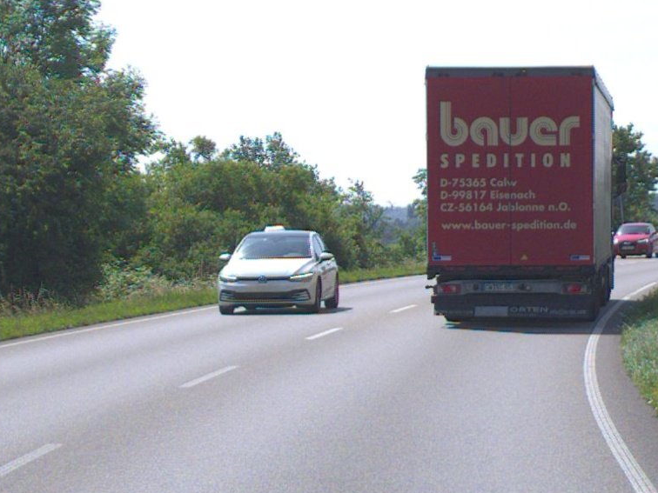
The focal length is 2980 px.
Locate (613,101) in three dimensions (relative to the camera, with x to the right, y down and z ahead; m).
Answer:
(4.16, -2.12, 43.63)

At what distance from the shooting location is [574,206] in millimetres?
44101

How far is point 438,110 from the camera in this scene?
44.2 meters

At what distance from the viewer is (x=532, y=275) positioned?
167 feet

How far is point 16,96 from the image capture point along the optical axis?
60822mm

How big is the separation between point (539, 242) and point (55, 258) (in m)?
18.2

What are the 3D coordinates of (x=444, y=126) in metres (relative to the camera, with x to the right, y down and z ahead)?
(1.70, -1.76, 43.87)

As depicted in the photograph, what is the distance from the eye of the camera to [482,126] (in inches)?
1741

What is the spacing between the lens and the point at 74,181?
2339 inches

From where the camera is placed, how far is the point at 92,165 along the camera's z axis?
60.1 m

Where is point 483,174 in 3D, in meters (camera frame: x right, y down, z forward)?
(2.30, -1.06, 44.26)

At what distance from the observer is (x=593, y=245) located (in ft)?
145

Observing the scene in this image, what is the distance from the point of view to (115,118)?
197ft
